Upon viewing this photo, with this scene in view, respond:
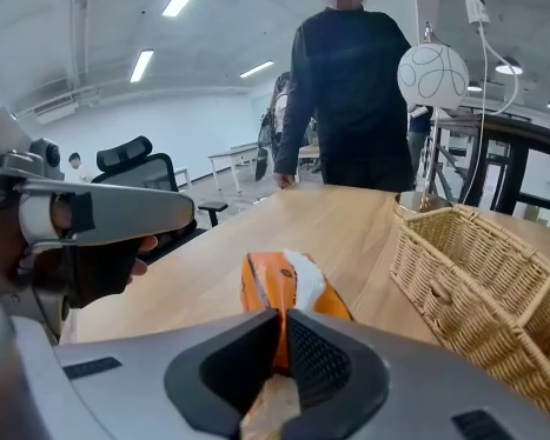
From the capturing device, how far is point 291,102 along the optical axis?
63.8 centimetres

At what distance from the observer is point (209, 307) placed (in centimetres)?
24.6

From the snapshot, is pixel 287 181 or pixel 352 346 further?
pixel 287 181

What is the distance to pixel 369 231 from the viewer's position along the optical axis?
343 mm

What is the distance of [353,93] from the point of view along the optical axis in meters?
0.561

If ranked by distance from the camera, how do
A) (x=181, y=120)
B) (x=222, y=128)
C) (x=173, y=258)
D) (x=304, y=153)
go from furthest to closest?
1. (x=222, y=128)
2. (x=181, y=120)
3. (x=304, y=153)
4. (x=173, y=258)

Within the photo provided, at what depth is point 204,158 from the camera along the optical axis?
4951mm

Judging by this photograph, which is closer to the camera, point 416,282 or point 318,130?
point 416,282

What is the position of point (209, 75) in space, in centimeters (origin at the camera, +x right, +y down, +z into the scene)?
(-197.9, -422.8, 428.6)

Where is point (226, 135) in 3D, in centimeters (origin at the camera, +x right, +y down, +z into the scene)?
(-152.8, -263.7, 524.0)

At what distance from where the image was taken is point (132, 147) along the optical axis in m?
0.938

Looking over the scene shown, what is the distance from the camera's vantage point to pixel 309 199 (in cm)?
54.6

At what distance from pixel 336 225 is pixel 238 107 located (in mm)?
6252

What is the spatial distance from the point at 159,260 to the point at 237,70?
6.630m

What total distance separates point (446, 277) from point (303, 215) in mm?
347

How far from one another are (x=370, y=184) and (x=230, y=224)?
2.074ft

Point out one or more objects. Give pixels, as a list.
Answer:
- holder [499,280]
- pack [291,280]

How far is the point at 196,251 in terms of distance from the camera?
0.393 meters
